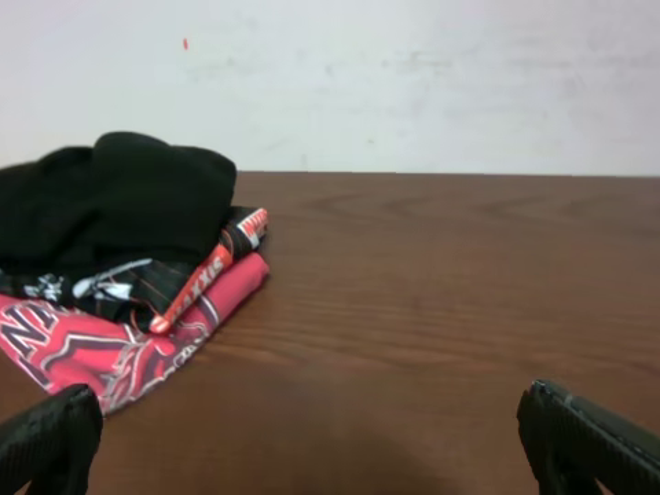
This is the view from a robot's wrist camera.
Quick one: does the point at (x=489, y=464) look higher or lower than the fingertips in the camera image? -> Lower
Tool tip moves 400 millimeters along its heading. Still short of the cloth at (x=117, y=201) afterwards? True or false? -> False
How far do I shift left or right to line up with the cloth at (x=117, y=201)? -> Left: 139 millimeters
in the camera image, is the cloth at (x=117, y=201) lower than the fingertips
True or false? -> False
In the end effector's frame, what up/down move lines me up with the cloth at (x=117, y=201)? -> Down: 38 millimeters
